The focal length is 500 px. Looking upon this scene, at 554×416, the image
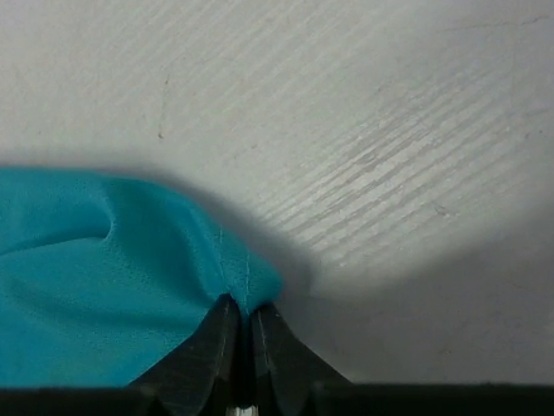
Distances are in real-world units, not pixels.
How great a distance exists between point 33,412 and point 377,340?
11.8cm

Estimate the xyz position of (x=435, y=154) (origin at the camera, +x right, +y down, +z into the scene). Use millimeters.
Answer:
(40, -13, 128)

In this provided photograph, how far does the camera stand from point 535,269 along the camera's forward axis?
120mm

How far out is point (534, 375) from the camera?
121mm

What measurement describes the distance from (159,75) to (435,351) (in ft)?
0.392

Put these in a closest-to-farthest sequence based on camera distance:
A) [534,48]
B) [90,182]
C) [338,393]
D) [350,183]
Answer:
[338,393], [534,48], [350,183], [90,182]

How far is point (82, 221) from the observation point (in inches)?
6.54

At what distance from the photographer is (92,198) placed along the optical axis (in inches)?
6.31

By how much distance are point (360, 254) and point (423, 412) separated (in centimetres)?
10.8

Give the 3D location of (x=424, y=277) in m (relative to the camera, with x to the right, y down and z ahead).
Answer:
(0.039, 0.018, 0.131)

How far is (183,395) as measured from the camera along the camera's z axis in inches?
2.87

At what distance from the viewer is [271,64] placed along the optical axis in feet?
0.480

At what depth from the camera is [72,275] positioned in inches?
6.45

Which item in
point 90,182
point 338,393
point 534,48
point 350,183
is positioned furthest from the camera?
point 90,182

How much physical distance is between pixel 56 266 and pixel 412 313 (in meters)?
0.118

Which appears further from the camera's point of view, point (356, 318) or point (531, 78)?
point (356, 318)

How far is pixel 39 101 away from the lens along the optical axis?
0.628ft

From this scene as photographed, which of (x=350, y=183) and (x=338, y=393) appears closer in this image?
(x=338, y=393)

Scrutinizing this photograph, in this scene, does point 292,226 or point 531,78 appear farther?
point 292,226

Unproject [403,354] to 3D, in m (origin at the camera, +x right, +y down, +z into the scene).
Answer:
(0.034, 0.040, 0.135)

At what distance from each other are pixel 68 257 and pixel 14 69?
0.287ft

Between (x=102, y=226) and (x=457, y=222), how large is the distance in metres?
0.109

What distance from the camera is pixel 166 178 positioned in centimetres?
16.6
